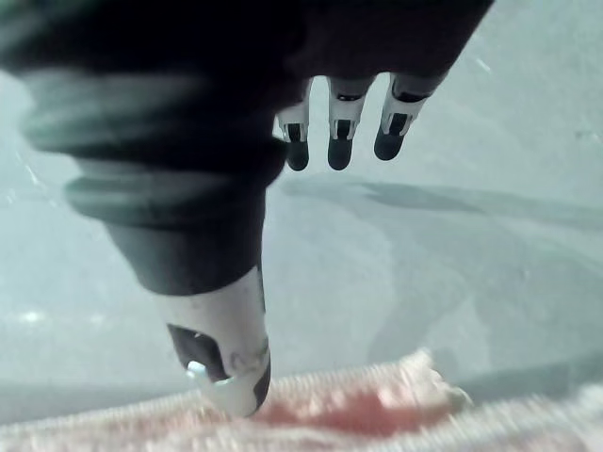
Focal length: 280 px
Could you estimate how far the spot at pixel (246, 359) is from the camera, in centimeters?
Close to 7.9 cm.
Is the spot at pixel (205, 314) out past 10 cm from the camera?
no
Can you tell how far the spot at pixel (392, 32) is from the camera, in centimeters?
Around 6.9 cm.
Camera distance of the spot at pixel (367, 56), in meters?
Looks like 0.078 m.
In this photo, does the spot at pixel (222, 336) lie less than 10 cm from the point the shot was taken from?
yes
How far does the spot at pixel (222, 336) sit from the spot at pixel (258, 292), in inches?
About 0.6 in apart.
